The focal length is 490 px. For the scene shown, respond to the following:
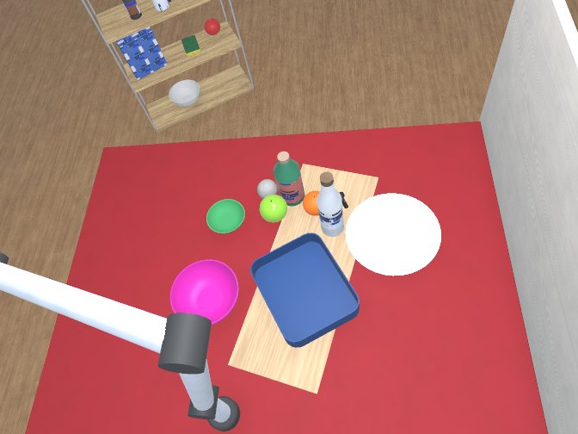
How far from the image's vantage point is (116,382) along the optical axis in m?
1.160

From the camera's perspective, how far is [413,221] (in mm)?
1263

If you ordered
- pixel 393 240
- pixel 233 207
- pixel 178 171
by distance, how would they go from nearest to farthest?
pixel 393 240 → pixel 233 207 → pixel 178 171

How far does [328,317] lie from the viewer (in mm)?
1167

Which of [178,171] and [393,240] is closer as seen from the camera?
[393,240]

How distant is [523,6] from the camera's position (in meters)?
1.027

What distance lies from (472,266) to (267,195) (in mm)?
542

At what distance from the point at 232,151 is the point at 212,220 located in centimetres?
24.7

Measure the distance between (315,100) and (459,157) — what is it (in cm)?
131.8

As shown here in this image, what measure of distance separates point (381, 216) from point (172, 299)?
0.576 m

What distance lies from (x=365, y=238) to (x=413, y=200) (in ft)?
0.545

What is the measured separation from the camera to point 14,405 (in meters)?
1.942

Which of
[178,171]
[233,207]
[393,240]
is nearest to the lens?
[393,240]

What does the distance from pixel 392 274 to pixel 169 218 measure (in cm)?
63.6

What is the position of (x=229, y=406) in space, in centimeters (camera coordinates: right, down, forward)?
(-13.1, 41.7, 106.4)

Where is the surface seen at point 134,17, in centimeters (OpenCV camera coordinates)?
(-67.5, -87.0, 210.7)

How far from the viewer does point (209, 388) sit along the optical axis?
781 millimetres

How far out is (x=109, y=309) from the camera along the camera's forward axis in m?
0.617

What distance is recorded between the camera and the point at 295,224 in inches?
51.62

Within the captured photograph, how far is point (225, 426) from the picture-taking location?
1.044m

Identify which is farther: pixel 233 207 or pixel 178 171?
pixel 178 171

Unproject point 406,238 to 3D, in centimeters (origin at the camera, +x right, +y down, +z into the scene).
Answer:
(29.8, 5.6, 124.1)
